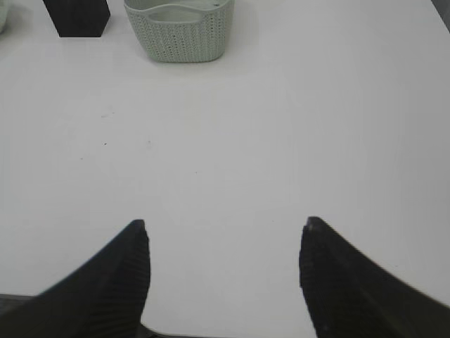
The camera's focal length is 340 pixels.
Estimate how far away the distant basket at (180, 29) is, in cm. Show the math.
True span ≈ 13.5 cm
Edge pixels: (133, 31), (228, 31)
Apparent span = 228 - 133 = 95 px
Depth = focal length × true span / apparent span = 340 × 13.5 / 95 = 48.3 cm
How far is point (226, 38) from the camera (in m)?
0.51
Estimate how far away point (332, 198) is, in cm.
37.7
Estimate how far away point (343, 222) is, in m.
0.36
